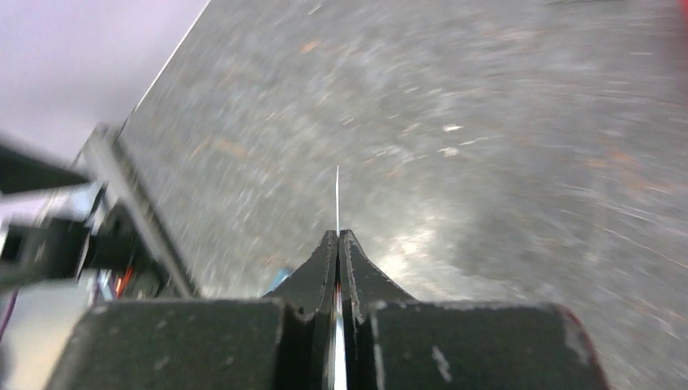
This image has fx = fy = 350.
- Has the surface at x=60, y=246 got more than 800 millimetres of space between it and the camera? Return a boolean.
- False
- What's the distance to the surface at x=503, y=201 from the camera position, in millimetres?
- 305 millimetres.
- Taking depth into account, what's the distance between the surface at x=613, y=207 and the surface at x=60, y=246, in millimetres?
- 580 millimetres.
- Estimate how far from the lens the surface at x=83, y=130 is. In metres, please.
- 0.679 metres.
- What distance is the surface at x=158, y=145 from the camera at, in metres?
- 0.578 metres.
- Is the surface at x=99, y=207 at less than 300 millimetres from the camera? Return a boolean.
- False
